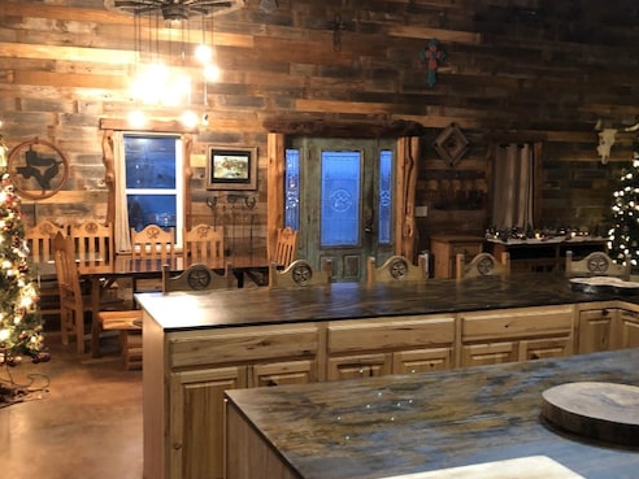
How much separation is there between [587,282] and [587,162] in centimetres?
533

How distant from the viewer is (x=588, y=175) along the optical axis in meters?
8.94

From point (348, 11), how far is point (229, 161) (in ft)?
7.11

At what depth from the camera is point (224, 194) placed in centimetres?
711

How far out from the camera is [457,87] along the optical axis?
26.5ft

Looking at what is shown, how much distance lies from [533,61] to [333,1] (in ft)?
8.94

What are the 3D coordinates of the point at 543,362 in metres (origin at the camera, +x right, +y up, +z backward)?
(0.78, -0.43, -2.38)

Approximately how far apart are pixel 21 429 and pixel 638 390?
3.62m

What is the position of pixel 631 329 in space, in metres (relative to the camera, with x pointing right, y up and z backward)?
(1.71, -0.49, -3.77)

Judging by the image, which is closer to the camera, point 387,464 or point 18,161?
point 387,464

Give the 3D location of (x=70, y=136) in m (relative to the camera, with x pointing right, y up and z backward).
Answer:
(-2.42, 1.00, -6.46)

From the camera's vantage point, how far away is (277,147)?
284 inches

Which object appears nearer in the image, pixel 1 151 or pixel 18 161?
pixel 1 151

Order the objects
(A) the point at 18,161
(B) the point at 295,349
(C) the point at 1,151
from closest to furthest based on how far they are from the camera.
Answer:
(B) the point at 295,349
(C) the point at 1,151
(A) the point at 18,161

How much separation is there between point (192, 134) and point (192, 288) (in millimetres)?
3445

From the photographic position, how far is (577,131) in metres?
8.80

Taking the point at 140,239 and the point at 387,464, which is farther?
the point at 140,239

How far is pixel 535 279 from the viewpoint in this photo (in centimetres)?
443

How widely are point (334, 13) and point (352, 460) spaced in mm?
6599

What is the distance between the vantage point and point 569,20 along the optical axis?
28.2 feet

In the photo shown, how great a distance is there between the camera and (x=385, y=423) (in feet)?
5.82

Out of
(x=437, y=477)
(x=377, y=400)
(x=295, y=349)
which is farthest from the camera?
(x=295, y=349)

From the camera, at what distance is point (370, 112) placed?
7696 mm
